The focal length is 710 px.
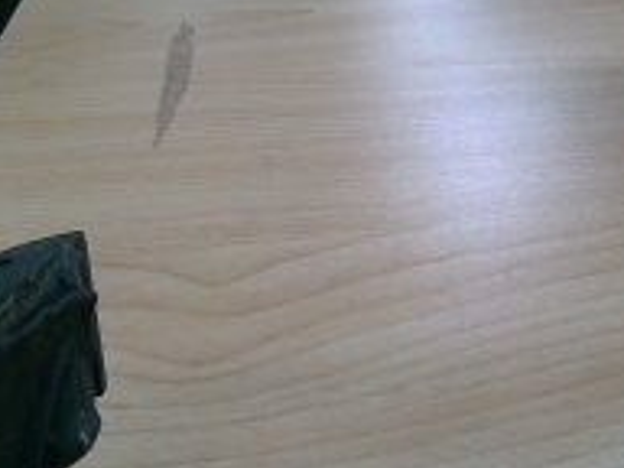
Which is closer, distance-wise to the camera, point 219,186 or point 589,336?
point 589,336

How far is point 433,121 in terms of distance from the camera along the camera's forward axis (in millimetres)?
231

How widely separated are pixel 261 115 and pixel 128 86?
0.182ft

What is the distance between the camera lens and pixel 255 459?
0.141m

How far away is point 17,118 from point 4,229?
6.2 cm

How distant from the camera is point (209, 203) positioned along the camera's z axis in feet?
0.677

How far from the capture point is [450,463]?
0.136m

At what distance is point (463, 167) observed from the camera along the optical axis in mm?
211

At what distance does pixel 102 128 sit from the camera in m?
0.242

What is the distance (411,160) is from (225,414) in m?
0.102

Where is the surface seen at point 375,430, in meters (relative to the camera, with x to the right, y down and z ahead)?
(0.013, 0.040, 0.143)

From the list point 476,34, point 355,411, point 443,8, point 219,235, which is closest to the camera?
point 355,411

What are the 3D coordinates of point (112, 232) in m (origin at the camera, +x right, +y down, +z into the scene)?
(-0.054, 0.000, 0.199)

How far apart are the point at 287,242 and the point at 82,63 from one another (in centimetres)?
13.7

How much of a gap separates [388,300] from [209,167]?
0.258ft

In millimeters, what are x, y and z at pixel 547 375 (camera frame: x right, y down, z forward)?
(52, 31, 150)

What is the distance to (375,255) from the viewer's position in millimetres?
184

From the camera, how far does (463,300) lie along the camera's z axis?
169 mm

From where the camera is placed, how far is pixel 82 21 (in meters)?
0.311

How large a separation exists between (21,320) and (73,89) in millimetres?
203

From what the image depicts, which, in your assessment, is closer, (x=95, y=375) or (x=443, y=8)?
(x=95, y=375)

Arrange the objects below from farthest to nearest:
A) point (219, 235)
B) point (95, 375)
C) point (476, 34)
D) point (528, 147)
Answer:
point (476, 34) > point (528, 147) > point (219, 235) > point (95, 375)
